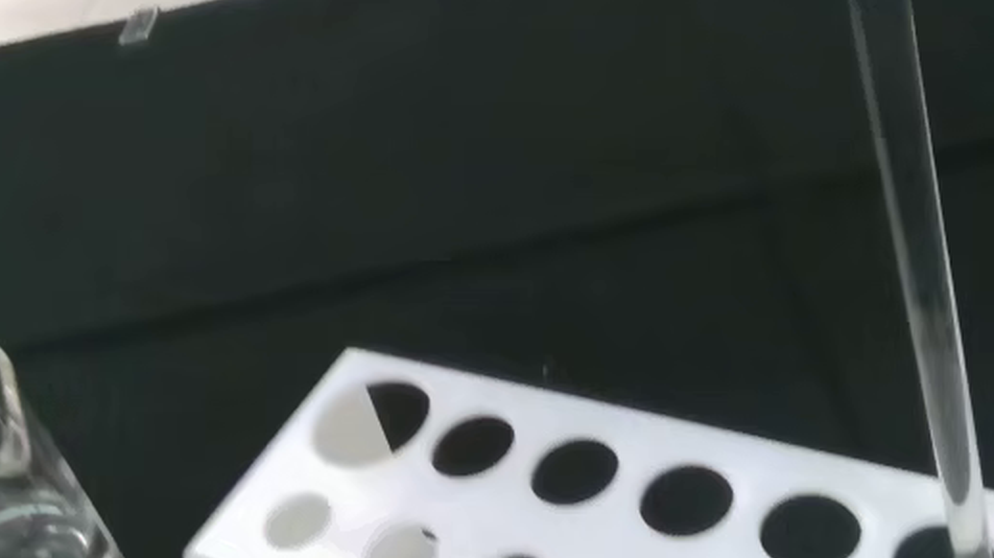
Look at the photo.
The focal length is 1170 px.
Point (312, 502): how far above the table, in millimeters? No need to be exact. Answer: ~85 millimeters
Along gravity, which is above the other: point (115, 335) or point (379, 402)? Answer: point (379, 402)
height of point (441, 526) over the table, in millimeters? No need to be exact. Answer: ~87 millimeters
